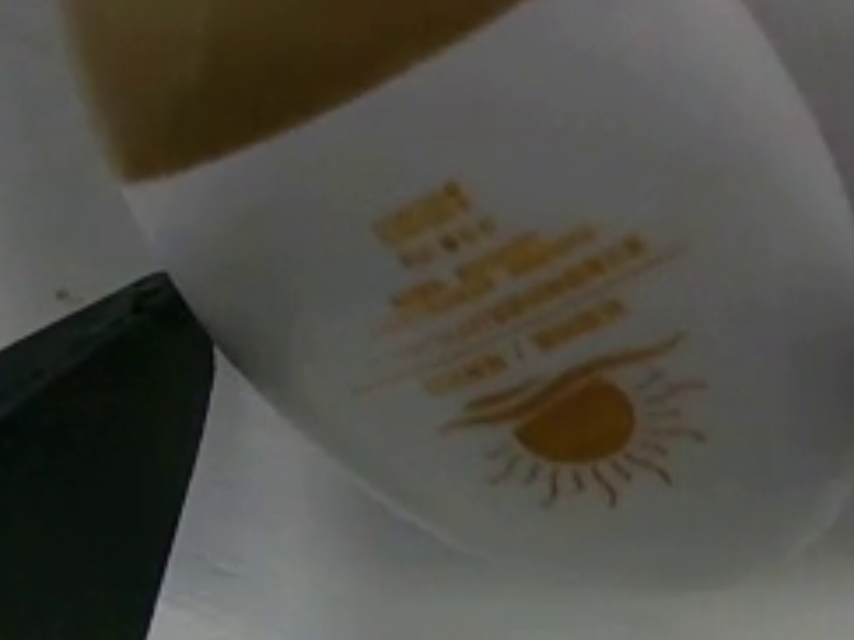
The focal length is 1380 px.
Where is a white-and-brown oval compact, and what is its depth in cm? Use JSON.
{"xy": [467, 145], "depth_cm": 12.3}
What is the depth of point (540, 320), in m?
0.131
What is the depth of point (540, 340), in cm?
13.2
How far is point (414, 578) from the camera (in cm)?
17.4
